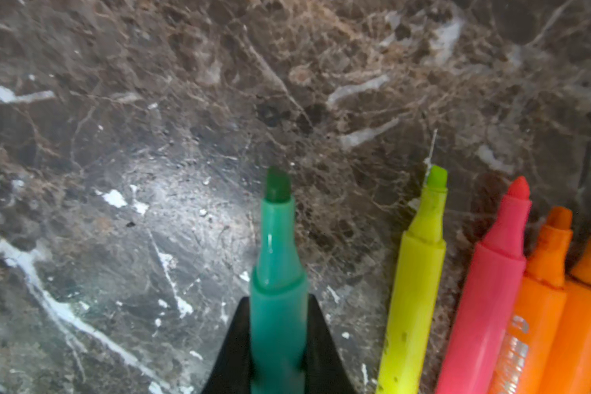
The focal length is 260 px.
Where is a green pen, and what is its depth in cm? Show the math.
Position in the image: (280, 281)
Endpoints: (251, 282), (307, 282)
Size in pixels = 307 - 251 = 56 px
Actual size: about 1.7 cm
Depth = focal length * actual size / size in pixels = 260 * 1.7 / 56 = 7.9 cm
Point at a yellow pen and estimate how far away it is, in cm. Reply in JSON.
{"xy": [424, 246], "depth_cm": 9.7}
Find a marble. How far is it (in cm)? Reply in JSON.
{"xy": [126, 65], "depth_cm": 10.8}
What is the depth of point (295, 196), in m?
0.111
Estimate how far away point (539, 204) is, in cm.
10.2
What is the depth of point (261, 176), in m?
0.111
